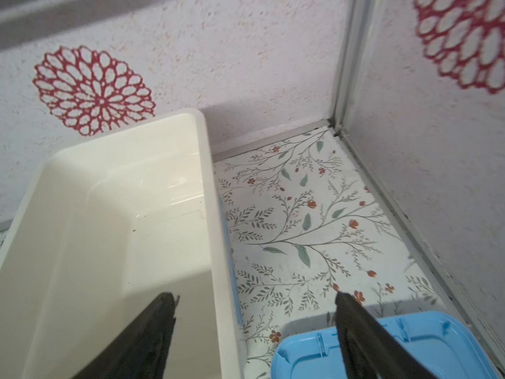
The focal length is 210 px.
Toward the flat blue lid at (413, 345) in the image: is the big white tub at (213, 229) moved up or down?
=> down
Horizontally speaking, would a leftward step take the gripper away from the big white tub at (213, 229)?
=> no
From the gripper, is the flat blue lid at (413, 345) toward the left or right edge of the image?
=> right
